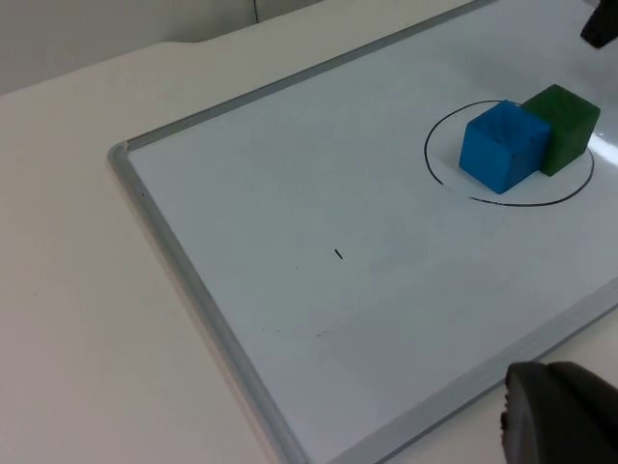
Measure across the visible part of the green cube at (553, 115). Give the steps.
Real size: about 6.5 cm
Edges: (539, 94), (579, 154)
Apparent size = sqrt((579 - 539)^2 + (154 - 94)^2) = 72 px
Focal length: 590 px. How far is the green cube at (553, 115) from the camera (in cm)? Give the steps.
Depth = focal length * real size / apparent size = 590 * 6.5 / 72 = 53.3 cm
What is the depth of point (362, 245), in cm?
49.2
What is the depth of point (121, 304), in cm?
46.9
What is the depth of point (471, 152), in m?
0.518
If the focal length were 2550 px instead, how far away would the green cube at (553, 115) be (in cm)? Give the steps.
Depth = focal length * real size / apparent size = 2550 * 6.5 / 72 = 230.2 cm
